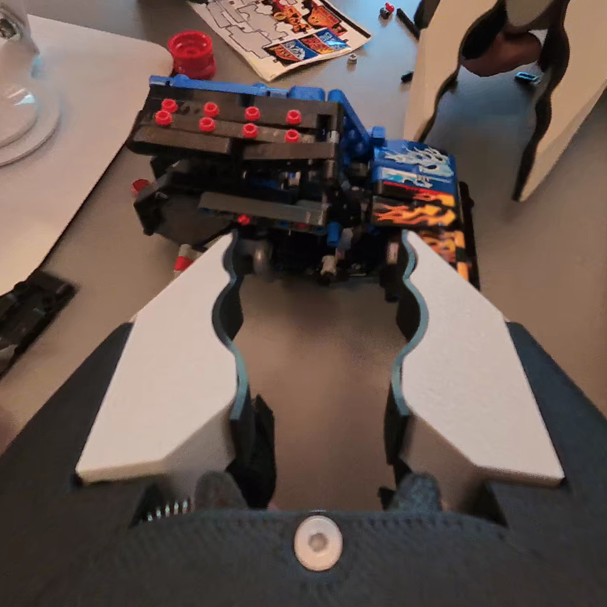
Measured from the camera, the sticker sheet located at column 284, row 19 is 31.6 cm away.
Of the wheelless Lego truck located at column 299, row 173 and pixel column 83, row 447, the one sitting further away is the wheelless Lego truck located at column 299, row 173.
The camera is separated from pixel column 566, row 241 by 23.4 cm.
